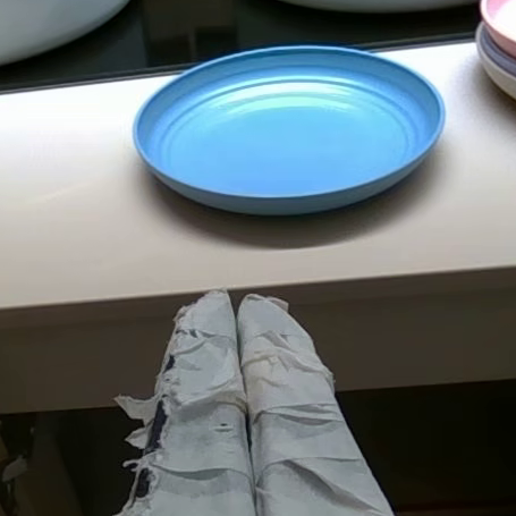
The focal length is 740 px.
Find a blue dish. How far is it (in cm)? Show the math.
Location: (286, 132)
Opposite edges: (134, 130), (440, 130)
Size in pixels = 440 - 134 = 306 px
True size ~ 19.5 cm
Distance = focal length * true size / size in pixels = 740 * 19.5 / 306 = 47.2 cm
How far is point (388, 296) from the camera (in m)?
0.402
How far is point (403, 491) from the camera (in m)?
0.767
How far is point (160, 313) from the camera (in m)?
0.413
